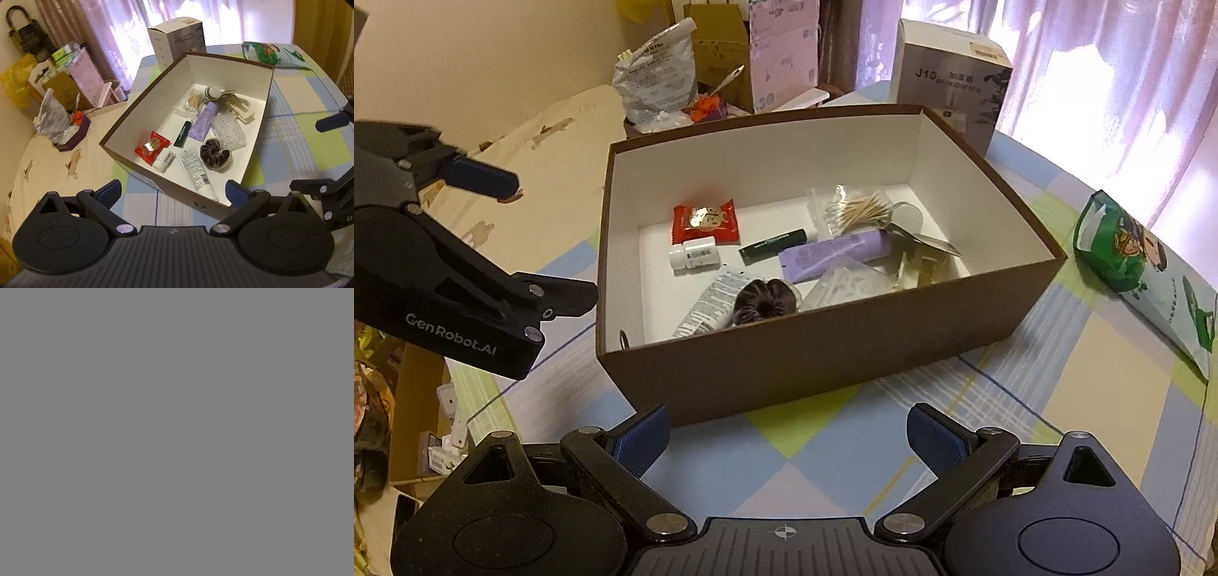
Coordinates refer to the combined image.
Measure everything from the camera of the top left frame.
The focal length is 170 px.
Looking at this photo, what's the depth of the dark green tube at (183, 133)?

roughly 38.8 cm

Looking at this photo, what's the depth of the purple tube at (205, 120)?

roughly 39.0 cm

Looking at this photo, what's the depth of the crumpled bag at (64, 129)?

roughly 89.6 cm

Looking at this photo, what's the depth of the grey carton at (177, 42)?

roughly 41.6 cm

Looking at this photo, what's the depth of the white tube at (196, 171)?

roughly 31.5 cm

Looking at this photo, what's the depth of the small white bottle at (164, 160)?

roughly 34.4 cm

